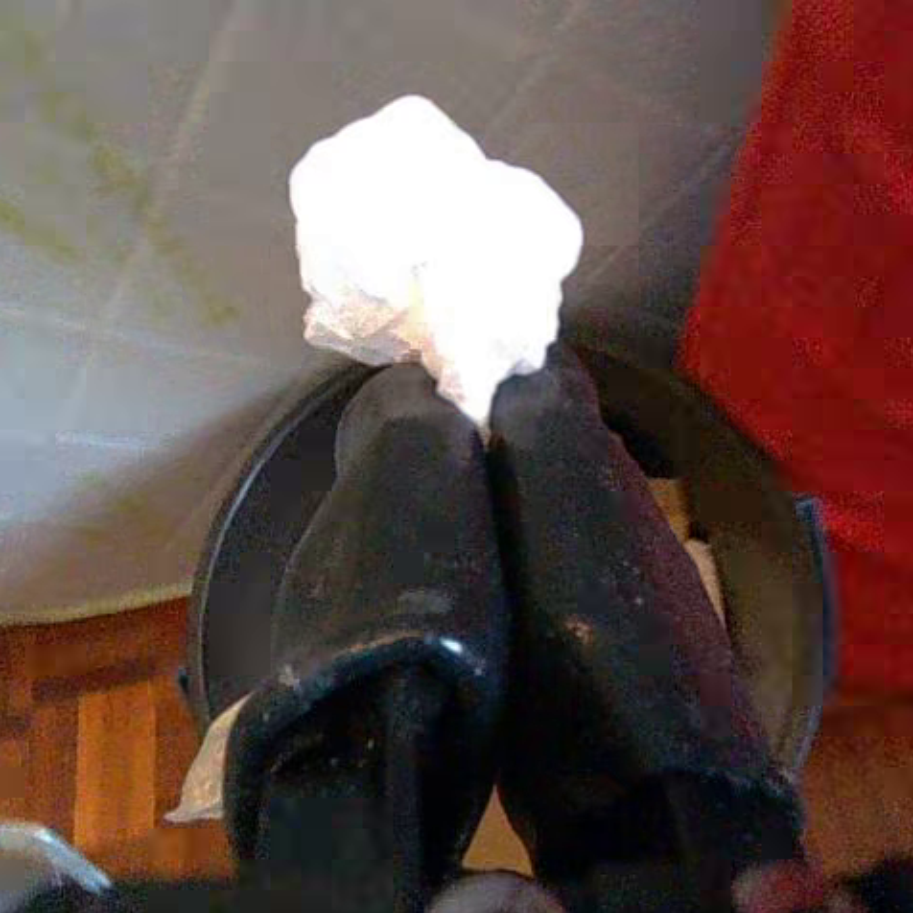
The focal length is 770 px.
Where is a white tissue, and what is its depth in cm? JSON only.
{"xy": [392, 244], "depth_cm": 8.5}
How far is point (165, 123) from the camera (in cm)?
27.1
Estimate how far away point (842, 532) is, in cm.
34.3
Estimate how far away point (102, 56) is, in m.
0.246
